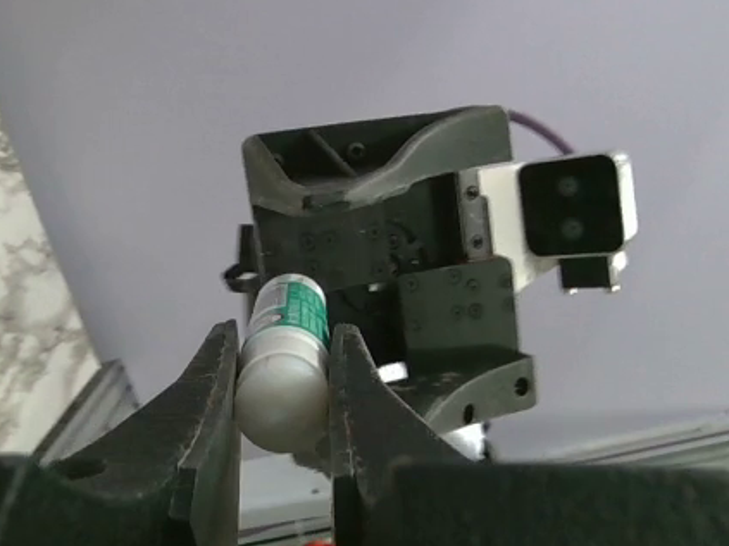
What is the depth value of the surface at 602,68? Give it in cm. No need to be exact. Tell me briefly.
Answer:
About 77 centimetres.
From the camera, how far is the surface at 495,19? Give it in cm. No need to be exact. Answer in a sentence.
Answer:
It's about 76 centimetres away.
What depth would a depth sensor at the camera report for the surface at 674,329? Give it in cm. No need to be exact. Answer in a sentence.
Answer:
It's roughly 89 centimetres from the lens.
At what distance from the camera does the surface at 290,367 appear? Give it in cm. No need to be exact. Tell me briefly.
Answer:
11 centimetres from the camera.
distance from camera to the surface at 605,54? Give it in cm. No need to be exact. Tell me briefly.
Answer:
Around 77 centimetres.
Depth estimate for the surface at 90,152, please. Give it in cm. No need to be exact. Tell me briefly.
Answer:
81 centimetres or so.
